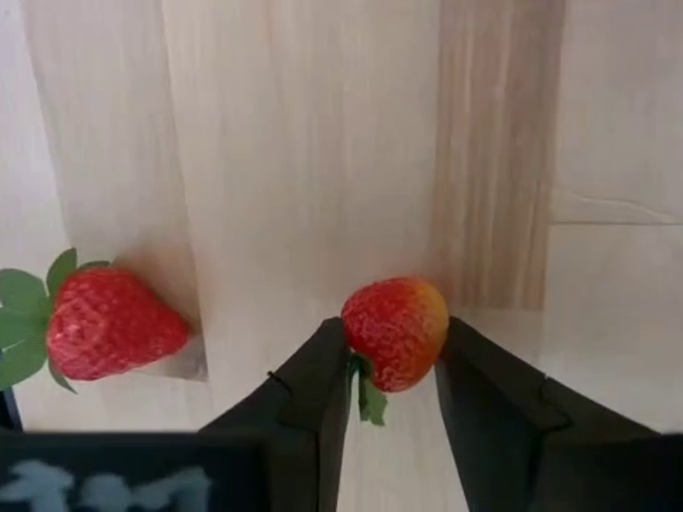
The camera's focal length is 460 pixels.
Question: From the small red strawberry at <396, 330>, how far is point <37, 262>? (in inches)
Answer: 5.1 in

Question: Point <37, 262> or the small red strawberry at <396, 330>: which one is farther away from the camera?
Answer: point <37, 262>

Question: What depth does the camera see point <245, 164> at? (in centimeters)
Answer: 11.8 cm

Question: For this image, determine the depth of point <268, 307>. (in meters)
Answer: 0.128 m

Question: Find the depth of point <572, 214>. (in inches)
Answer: 3.8 in

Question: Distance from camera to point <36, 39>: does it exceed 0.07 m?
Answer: yes

